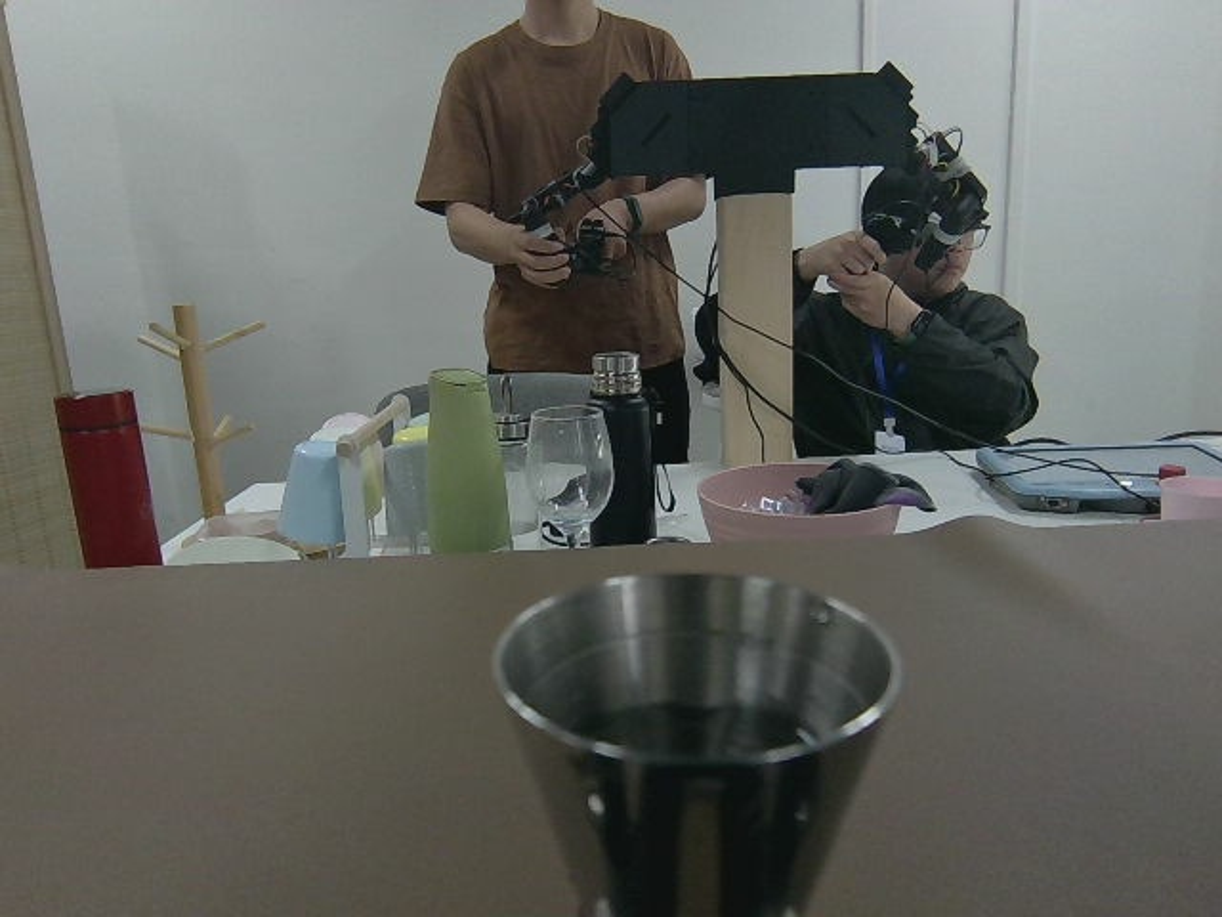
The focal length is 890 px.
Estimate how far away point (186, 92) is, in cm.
231.7
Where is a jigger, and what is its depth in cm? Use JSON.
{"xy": [697, 711], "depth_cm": 21.4}
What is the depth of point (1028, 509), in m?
1.083
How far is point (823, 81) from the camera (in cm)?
117.5
